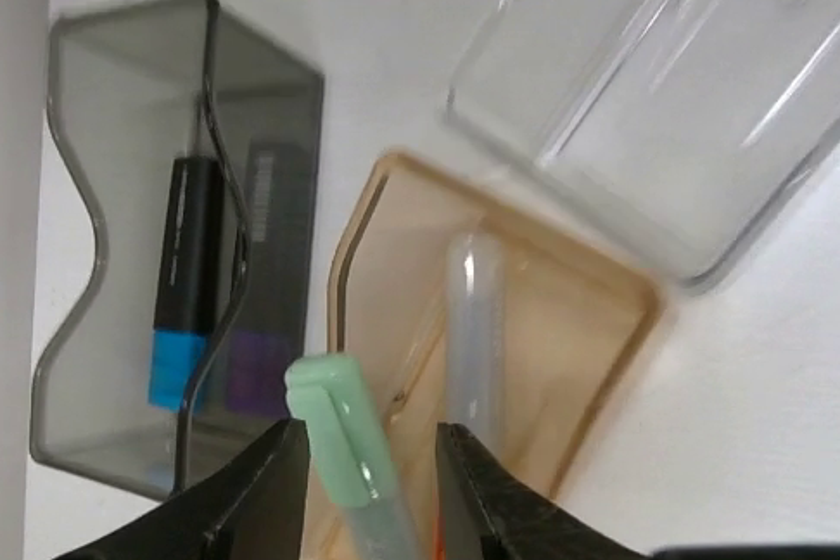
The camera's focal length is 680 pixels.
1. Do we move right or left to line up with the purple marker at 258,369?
Left
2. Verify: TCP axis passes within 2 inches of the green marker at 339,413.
Yes
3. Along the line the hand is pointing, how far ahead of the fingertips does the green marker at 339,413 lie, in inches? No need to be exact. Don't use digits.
One inch
